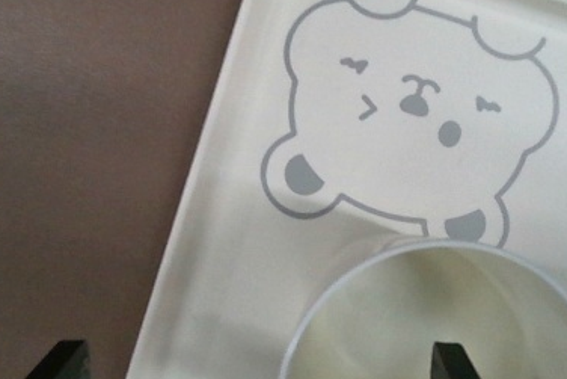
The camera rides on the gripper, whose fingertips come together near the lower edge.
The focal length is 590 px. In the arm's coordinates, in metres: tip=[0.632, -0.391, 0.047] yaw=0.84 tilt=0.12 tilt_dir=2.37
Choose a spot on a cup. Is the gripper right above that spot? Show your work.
Cup: at (413, 345)
Where the gripper would land: (269, 327)
Gap right in the image ≈ 0.052 m
Gap up in the image ≈ -0.007 m
Image right, in the arm's axes = (cos(yaw), sin(yaw)) = (cos(0.84), sin(0.84)) = (0.667, 0.745)
Image up, in the arm's axes = (-sin(yaw), cos(yaw)) = (-0.745, 0.667)
Move = gap right × image right + gap up × image up = 0.052 × (0.667, 0.745) + (-0.007) × (-0.745, 0.667) = (0.040, 0.034) m
Goal = tip + move = (0.632, -0.391) + (0.040, 0.034) = (0.672, -0.357) m
Length of the move = √(0.040² + 0.034²) = 0.052 m
Lined up (within 0.02 m)? 0.052 ≥ 0.02, so no
